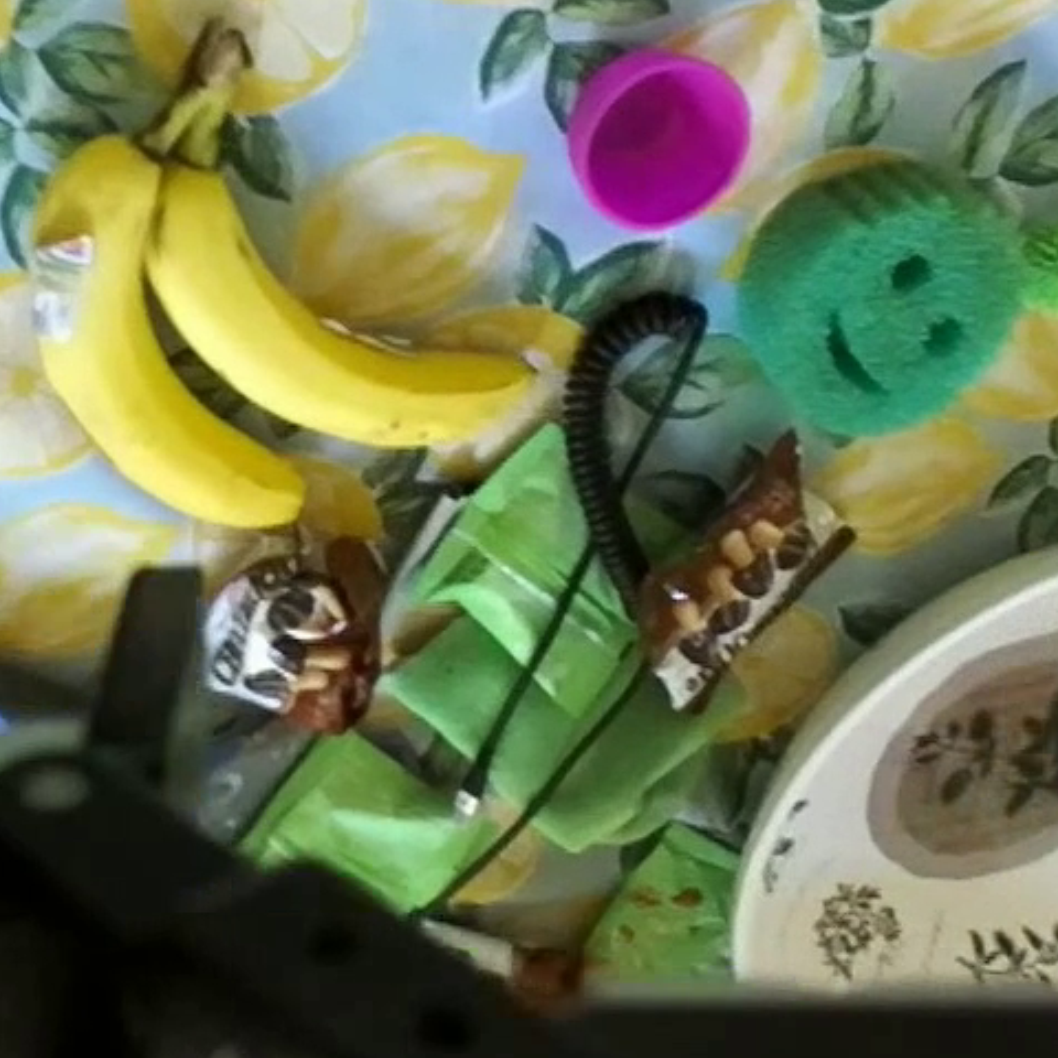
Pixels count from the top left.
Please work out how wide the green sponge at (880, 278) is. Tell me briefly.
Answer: Edge to edge, the green sponge at (880, 278) spans 0.094 m.
